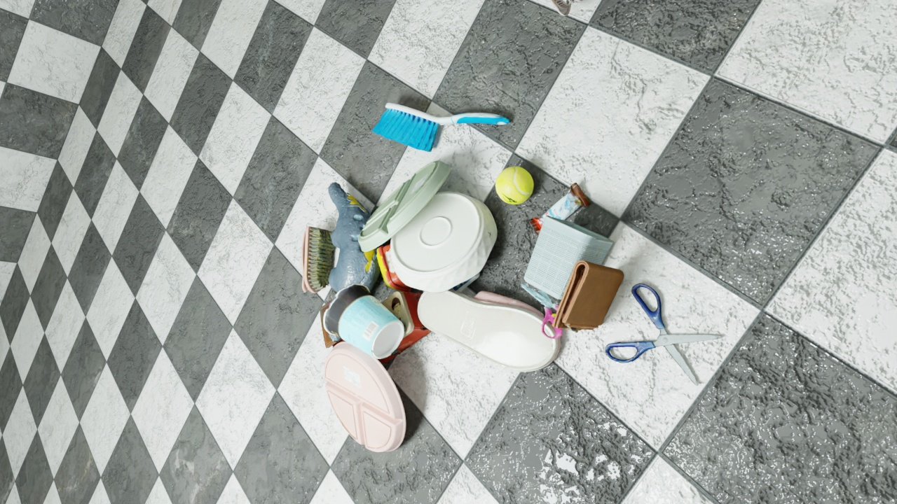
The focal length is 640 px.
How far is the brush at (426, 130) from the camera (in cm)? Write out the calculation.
Edges: (385, 109), (510, 122)
Real size parallel to the image plane ≈ 24.7 cm
Apparent size = sqrt((510 - 385)^2 + (122 - 109)^2) = 126 px
Depth = focal length * real size / apparent size = 640 * 24.7 / 126 = 125.5 cm
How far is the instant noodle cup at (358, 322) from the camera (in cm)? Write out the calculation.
Edges: (330, 301), (402, 340)
Real size parallel to the image plane ≈ 14.7 cm
Apparent size = sqrt((402 - 330)^2 + (340 - 301)^2) = 82 px
Depth = focal length * real size / apparent size = 640 * 14.7 / 82 = 114.7 cm
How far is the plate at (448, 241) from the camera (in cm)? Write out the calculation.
Edges: (405, 285), (485, 205)
Real size parallel to the image plane ≈ 20.5 cm
Apparent size = sqrt((485 - 405)^2 + (285 - 205)^2) = 113 px
Depth = focal length * real size / apparent size = 640 * 20.5 / 113 = 116.1 cm
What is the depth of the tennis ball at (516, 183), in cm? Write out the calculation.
Edges: (494, 185), (534, 185)
Real size parallel to the image plane ≈ 6.9 cm
Apparent size = 534 - 494 = 40 px
Depth = focal length * real size / apparent size = 640 * 6.9 / 40 = 110.4 cm
